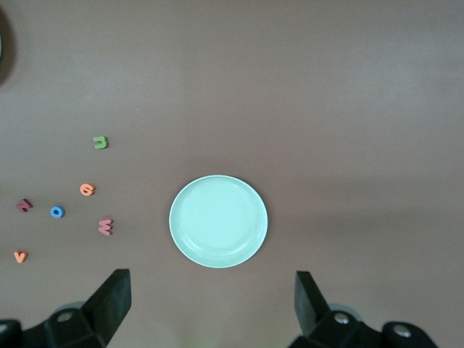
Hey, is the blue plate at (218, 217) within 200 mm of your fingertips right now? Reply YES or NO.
NO

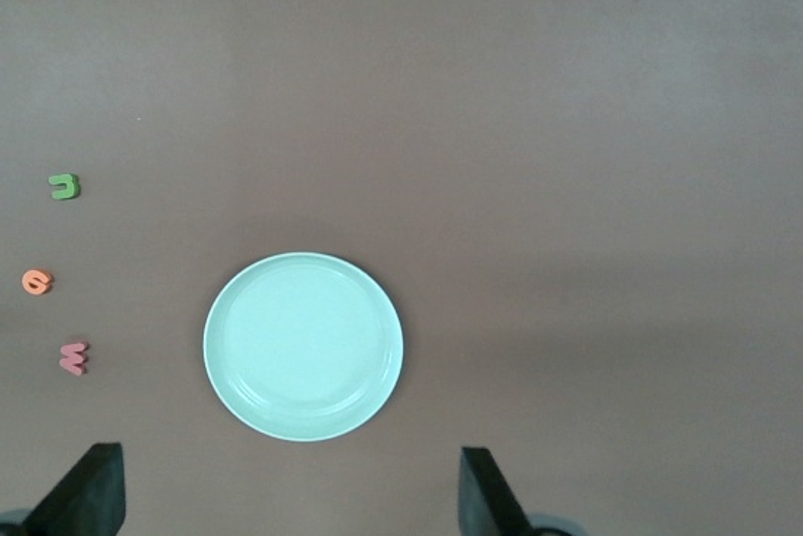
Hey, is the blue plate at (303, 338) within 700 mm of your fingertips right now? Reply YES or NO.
YES

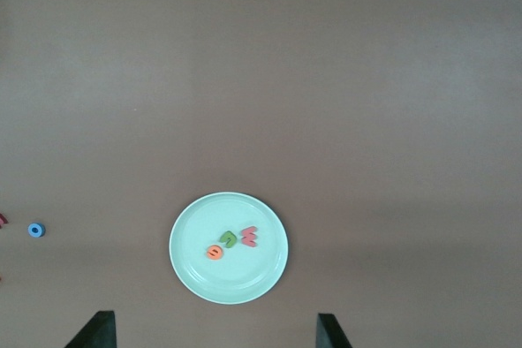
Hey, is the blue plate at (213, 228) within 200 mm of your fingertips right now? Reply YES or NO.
NO

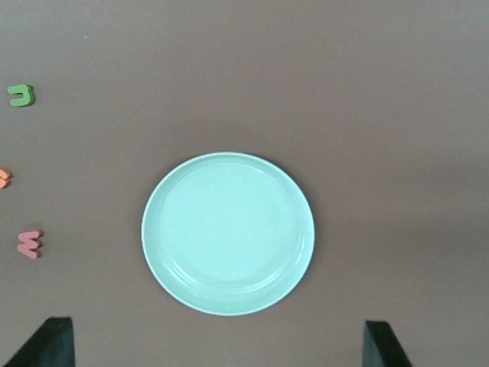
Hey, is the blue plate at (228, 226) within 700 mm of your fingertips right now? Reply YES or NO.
YES

